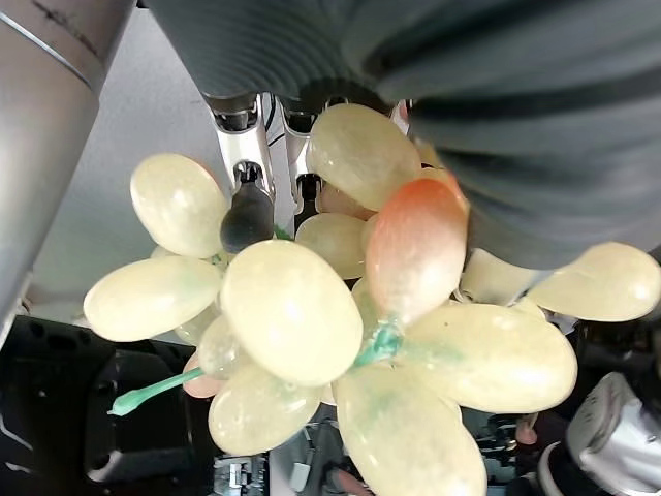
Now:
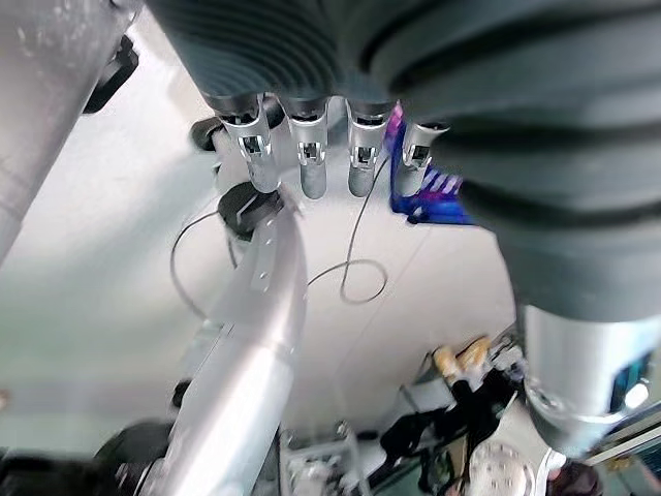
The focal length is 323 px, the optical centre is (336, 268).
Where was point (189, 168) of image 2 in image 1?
hidden
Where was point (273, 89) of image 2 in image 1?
on the gripper
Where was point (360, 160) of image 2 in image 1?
moved
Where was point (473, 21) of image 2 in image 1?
on the gripper
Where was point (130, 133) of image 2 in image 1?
hidden
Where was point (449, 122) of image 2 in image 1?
on the gripper
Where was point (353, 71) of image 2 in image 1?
on the gripper
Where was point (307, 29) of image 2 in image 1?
on the gripper
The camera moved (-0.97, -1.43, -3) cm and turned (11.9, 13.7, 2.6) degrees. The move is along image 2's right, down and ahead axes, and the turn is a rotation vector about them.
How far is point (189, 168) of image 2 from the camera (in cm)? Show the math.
Match in image 1: hidden, so can't triangulate
Depth by eye: about 78.6 cm
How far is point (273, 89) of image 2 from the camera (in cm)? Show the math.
Match in image 1: it moves with the camera, so can't triangulate
Depth by eye: about 7.2 cm
